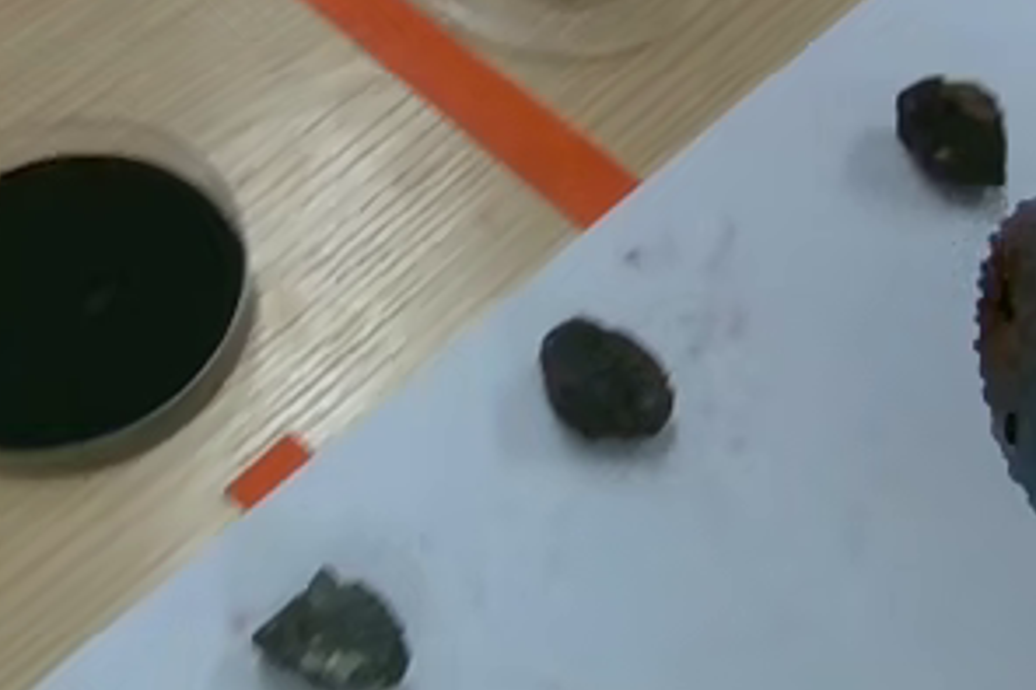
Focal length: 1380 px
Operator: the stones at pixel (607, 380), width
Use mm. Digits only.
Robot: 26
